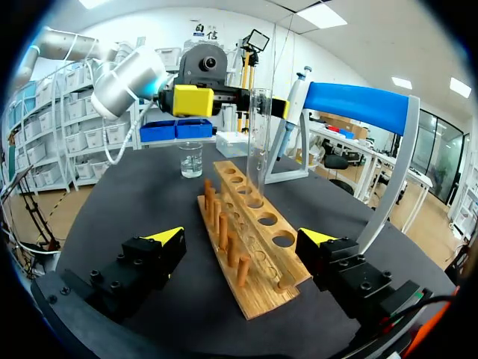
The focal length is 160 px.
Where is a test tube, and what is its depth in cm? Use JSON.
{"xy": [261, 96], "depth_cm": 13.2}
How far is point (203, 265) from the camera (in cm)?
18.3
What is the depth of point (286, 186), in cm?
39.9
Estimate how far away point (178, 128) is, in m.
1.557
